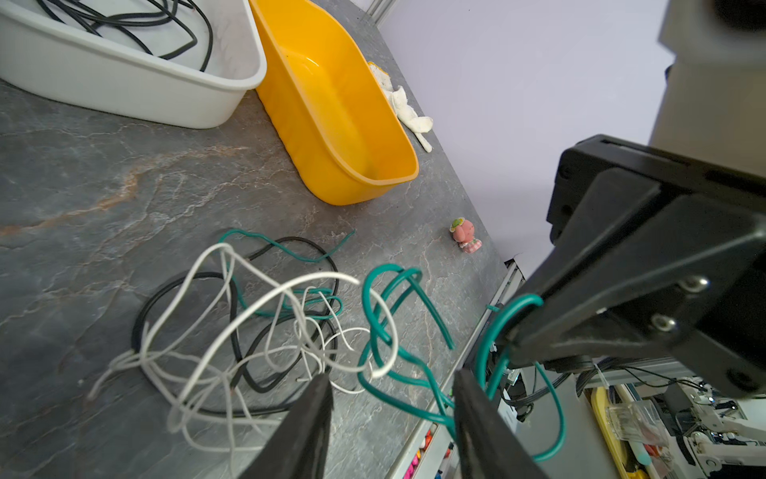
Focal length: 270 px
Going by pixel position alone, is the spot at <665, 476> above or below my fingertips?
Below.
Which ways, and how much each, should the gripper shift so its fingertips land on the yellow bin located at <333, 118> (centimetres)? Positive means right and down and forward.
[-7.1, -5.6, 34.8]
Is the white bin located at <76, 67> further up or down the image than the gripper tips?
Up.
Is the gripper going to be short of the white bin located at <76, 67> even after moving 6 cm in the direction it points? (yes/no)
Yes.
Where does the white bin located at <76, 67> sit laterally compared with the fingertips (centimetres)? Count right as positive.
-17.3
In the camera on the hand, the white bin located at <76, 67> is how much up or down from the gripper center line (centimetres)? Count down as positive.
-9.9
